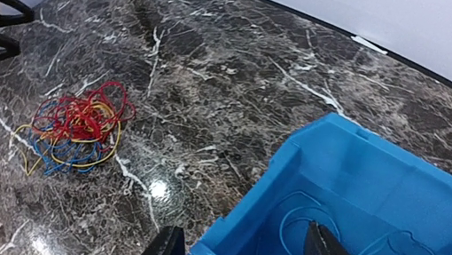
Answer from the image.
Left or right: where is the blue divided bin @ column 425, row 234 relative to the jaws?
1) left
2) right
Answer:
2) right
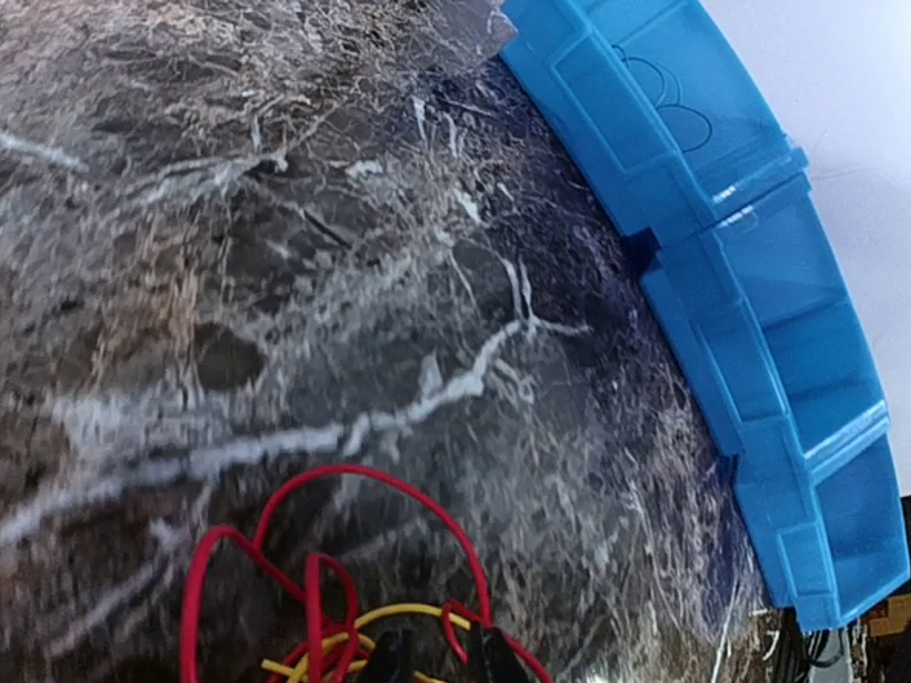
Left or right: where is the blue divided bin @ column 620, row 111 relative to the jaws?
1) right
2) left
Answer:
1) right
